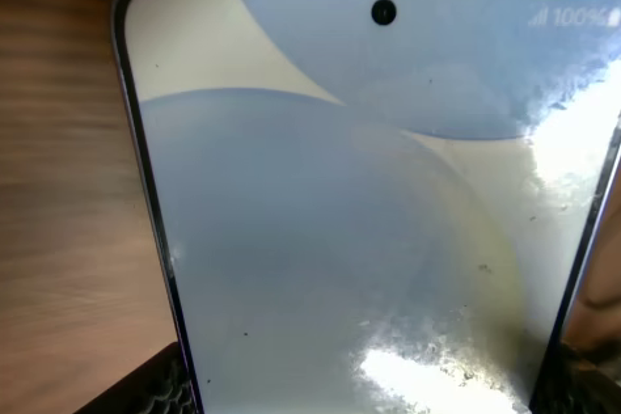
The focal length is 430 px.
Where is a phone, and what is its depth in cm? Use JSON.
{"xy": [381, 122], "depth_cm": 6.8}
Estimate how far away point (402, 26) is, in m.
0.06
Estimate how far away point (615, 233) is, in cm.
32.7
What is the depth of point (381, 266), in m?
0.08
